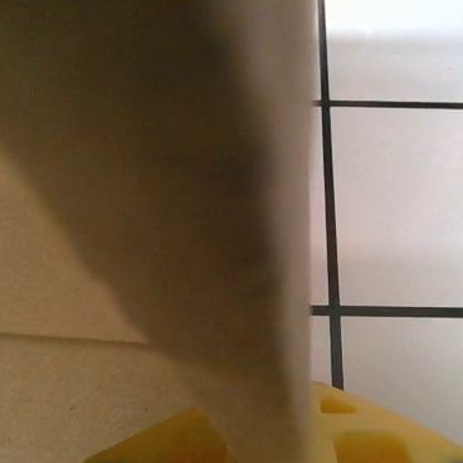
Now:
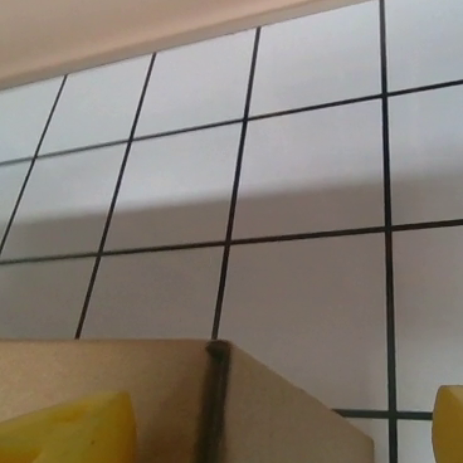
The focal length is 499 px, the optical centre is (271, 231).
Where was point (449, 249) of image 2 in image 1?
[398, 131]
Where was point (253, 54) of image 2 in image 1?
out of view
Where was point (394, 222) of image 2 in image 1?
[332, 97]
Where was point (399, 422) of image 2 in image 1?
[344, 320]
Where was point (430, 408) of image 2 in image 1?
[382, 302]
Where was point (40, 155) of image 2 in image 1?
out of view
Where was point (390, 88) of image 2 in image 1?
out of view
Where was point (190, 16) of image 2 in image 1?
out of view
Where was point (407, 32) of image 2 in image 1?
out of view
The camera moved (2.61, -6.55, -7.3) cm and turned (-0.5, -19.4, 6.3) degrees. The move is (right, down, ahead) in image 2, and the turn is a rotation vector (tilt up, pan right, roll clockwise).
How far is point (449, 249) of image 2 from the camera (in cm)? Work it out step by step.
Same point in image 1: (398, 131)
Lens distortion: small
Without the rotation = (398, 131) rotated by (0.5, 19.4, -6.3) degrees = (589, 84)
Parallax in y = 84 - 249 = -165 px
Pixels from centre = 84 - 231 = -147 px
Depth = (focal length * move down - pixels from centre * move ahead) / parallax = (499 * (-6.55) - (-147) * (-7.3)) / (-165) = (-3268.45 - 1073.1) / (-165) = -4341.55 / (-165) = 26.3 cm
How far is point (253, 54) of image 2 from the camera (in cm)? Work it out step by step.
Same point in image 1: out of view, so can't triangulate
Estimated depth ≈ 39.2 cm
